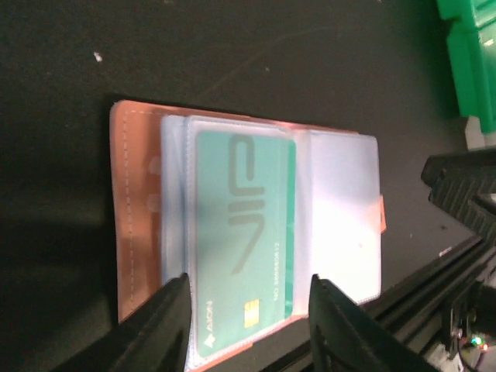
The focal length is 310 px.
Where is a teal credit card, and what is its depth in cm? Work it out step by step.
Position in the image: (245, 172)
Edges: (244, 339), (245, 136)
Apparent size = √((245 − 244)² + (339 − 136)²) = 203 px
True size ≈ 8.4 cm
Distance from the camera = focal length × true size / apparent size = 310 × 8.4 / 203 = 12.8 cm
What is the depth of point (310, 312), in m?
0.097
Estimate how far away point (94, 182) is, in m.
0.095
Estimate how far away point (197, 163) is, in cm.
10.7
